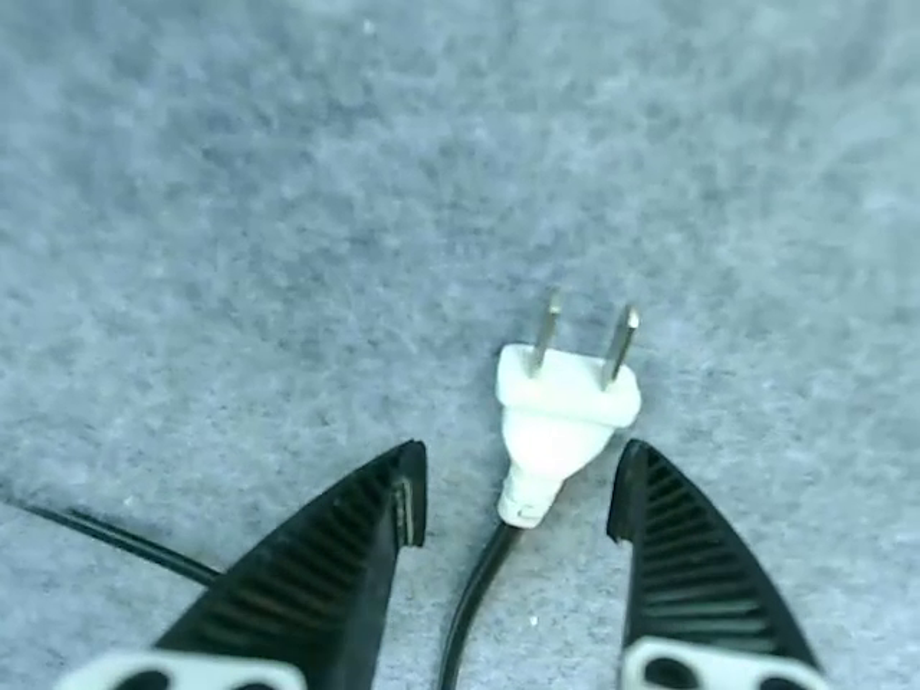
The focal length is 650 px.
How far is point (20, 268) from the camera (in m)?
0.114
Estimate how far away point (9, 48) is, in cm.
9.3
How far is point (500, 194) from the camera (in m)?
0.099
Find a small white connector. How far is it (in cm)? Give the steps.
Location: (567, 401)
Edges: (504, 410), (639, 409)
Apparent size = √((639 − 504)² + (410 − 409)²) = 135 px
Real size ≈ 2.4 cm
Distance from the camera = focal length × real size ÷ apparent size = 650 × 2.4 ÷ 135 = 11.6 cm
